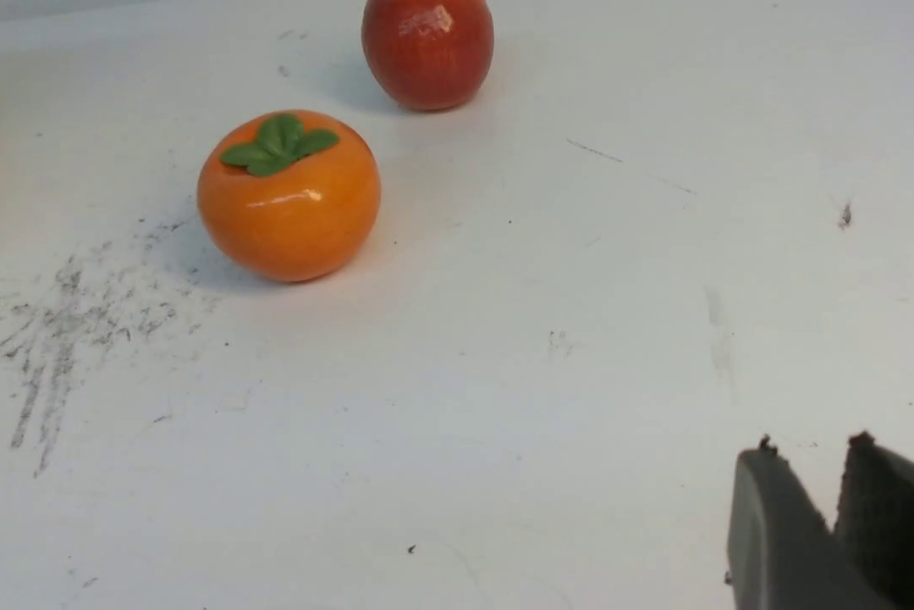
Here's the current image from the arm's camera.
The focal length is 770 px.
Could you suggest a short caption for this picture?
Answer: Orange and red fruits on a scuffed white surface
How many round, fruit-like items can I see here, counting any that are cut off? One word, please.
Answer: Two
Check whether the width of the orange persimmon at pixel <288, 194> is under 6 centimetres. True or false?
Answer: False
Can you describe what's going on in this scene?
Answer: A shiny orange persimmon-like fruit with green leaves on top sits on a white surface, with a round red fruit partly cut off behind it. The surface has dark scuffs, scratches and specks, especially on the left. Dark gripper fingers poke into the lower right corner.
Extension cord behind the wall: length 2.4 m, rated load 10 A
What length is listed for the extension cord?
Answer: 2.4 m
